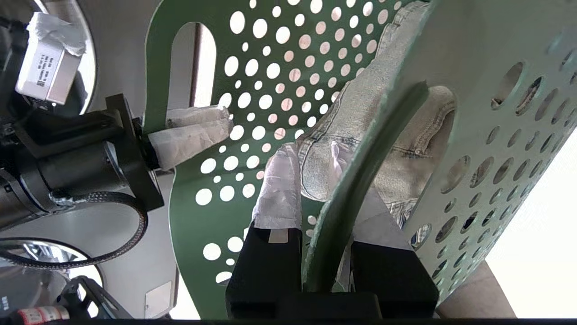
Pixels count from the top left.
From where the picture was taken, pixel <534, 308> is about 46.3cm away.
The distance from the camera to pixel <484, 293> comes out to 52.0cm.
The distance from the camera to pixel <561, 168> comes out to 43.6cm.
Pixel <558, 219> lies at roughly 44.4cm from the camera.
Pixel <543, 267> sits 46.0cm from the camera.
The distance from the camera to pixel <546, 245> is 45.6cm.
The actual distance between pixel <546, 245> and pixel <561, 168> is close to 12.5cm.
